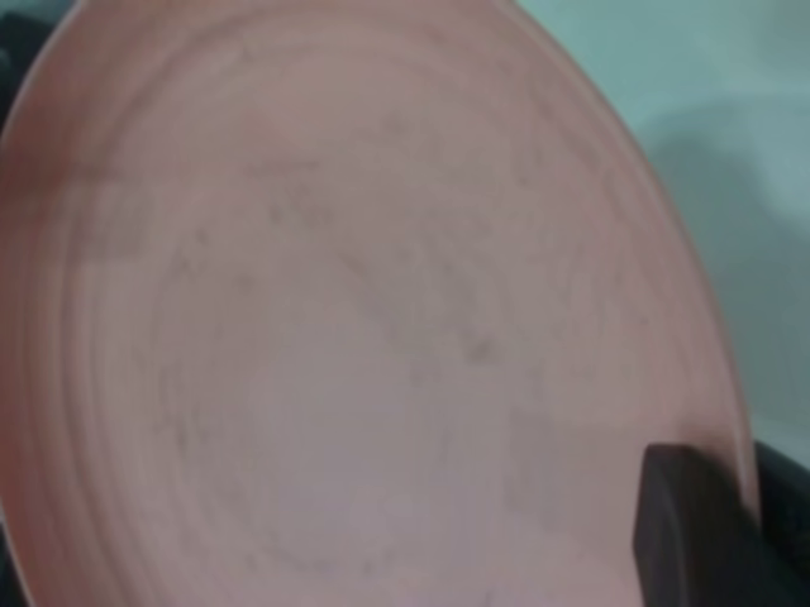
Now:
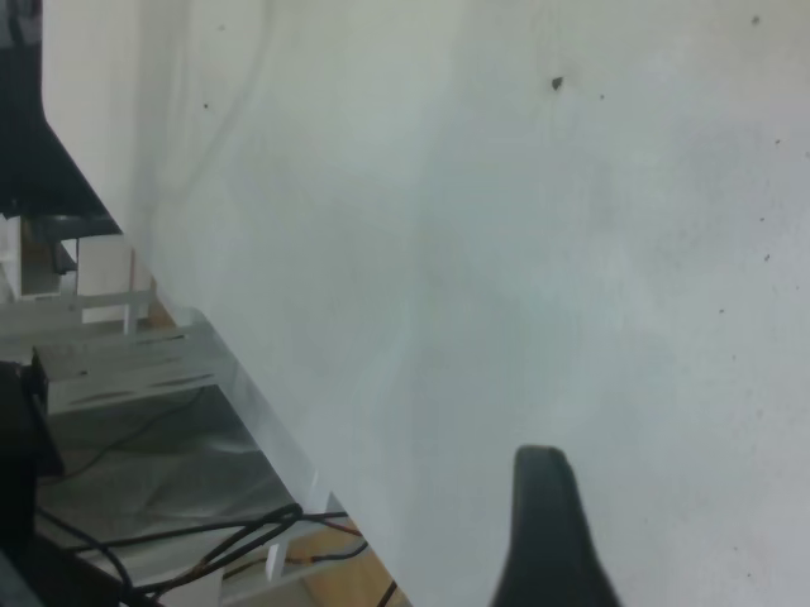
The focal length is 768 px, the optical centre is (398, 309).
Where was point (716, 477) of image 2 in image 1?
out of view
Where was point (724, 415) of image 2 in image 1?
out of view
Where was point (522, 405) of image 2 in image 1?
out of view
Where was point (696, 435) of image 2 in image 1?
out of view
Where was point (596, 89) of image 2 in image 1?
out of view
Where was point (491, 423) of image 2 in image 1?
out of view
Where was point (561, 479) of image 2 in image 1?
on the gripper
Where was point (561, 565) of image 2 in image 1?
on the gripper
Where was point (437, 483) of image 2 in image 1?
out of view
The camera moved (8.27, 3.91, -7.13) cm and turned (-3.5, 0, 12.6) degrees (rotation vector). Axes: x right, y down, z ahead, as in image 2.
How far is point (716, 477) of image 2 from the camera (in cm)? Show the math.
Same point in image 1: out of view, so can't triangulate
Depth: about 22.2 cm
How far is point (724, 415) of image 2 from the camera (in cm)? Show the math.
Same point in image 1: out of view, so can't triangulate
Depth: about 21.8 cm
